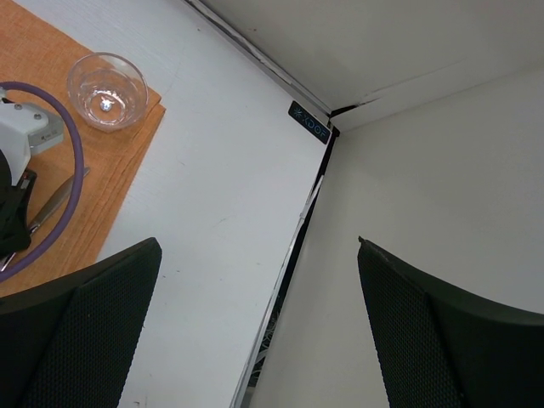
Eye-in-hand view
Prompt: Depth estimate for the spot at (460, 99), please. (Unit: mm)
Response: The camera is 523 mm from the spot at (460, 99).

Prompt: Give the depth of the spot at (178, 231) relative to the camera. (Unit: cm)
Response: Roughly 50.6 cm from the viewpoint.

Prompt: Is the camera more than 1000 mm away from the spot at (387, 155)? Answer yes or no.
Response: no

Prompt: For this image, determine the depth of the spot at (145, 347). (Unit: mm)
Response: Estimated at 468 mm.

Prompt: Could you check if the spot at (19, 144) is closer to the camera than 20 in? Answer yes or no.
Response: yes

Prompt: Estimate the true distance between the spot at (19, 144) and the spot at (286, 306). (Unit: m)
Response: It's about 0.506 m.

